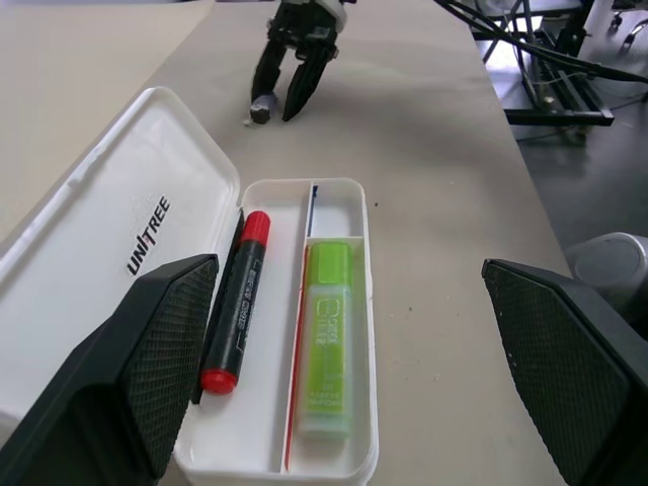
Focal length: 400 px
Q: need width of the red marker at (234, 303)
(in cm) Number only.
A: 1.5
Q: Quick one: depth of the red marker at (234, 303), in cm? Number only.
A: 20.1
